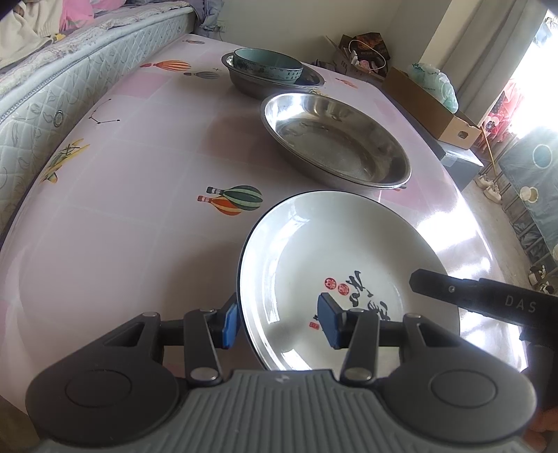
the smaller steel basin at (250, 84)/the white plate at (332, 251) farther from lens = smaller steel basin
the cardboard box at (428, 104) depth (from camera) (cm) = 75.2
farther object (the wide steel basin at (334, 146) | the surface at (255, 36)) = surface at (255, 36)
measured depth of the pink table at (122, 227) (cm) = 17.6
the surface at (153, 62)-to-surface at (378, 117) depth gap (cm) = 10.1
